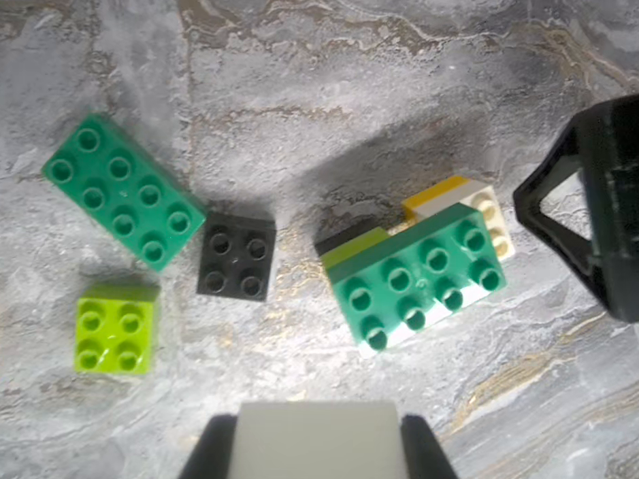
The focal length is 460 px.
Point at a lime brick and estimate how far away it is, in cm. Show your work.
Pixel: (115, 311)
Endpoints: (76, 327), (152, 331)
Span in the image = √((152 - 76)² + (331 - 327)²) = 76 px
Real span ≈ 3.1 cm
Depth = focal length · real span / span in the image = 460 · 3.1 / 76 = 18.8 cm
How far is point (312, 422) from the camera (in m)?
0.083
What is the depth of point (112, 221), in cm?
19.4
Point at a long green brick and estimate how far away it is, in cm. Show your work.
Pixel: (101, 169)
Endpoints: (99, 222), (153, 160)
Span in the image = √((153 - 99)² + (222 - 160)²) = 82 px
Real span ≈ 3.4 cm
Depth = focal length · real span / span in the image = 460 · 3.4 / 82 = 19.1 cm
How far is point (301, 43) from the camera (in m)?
0.215
